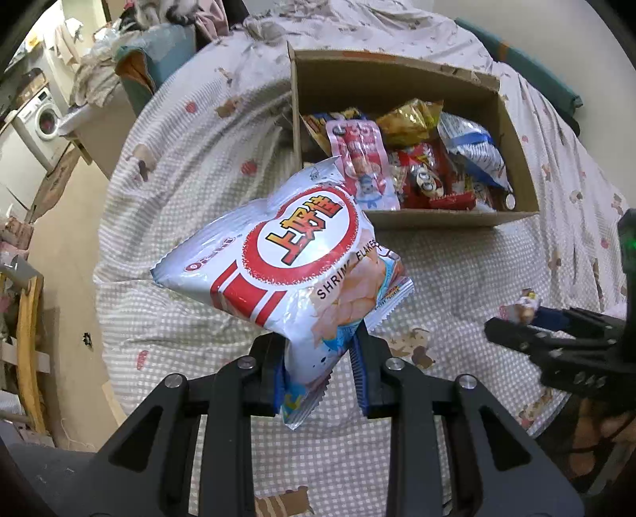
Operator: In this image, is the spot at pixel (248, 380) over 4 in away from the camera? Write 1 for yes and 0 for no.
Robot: 0
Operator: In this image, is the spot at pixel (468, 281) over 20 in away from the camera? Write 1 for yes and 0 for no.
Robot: 0
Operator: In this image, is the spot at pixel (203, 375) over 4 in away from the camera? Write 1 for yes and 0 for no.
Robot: 1
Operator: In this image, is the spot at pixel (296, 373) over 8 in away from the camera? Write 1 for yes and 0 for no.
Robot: 0
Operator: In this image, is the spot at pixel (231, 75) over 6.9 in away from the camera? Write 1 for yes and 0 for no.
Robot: 1
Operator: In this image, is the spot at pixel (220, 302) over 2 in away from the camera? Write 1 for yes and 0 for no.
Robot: 1
